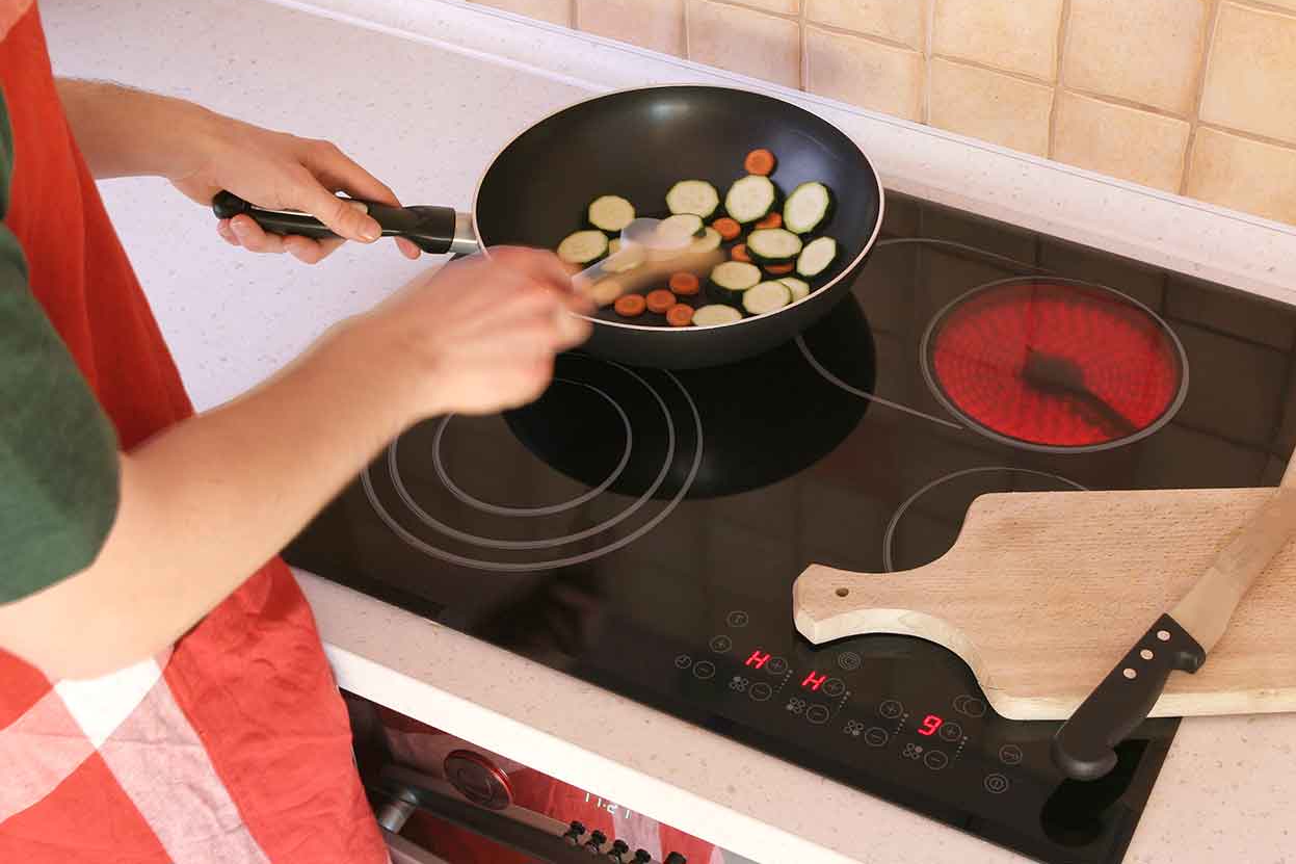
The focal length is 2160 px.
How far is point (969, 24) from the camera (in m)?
1.564
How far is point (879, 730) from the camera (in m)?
1.236
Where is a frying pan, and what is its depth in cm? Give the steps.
Position in the image: (644, 174)
Edge pixels: (214, 202), (882, 198)
Apparent size = √((882 - 214)² + (202 - 198)²) = 668 px
True size ≈ 48.5 cm
Depth = focal length × true size / apparent size = 2160 × 48.5 / 668 = 156.8 cm
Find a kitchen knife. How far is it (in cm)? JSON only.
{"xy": [1185, 629], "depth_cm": 122.8}
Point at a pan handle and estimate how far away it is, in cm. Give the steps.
Position in the image: (389, 219)
Edge pixels: (211, 207), (476, 235)
Apparent size = √((476 - 211)² + (235 - 207)²) = 266 px
True size ≈ 17.2 cm
Depth = focal length × true size / apparent size = 2160 × 17.2 / 266 = 139.7 cm
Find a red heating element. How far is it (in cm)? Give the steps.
Position in the image: (1056, 363)
Edge pixels: (928, 347), (1184, 378)
Apparent size = √((1184 - 928)² + (378 - 347)²) = 258 px
True size ≈ 17.6 cm
Depth = focal length × true size / apparent size = 2160 × 17.6 / 258 = 147.3 cm
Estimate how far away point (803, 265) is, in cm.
151.9
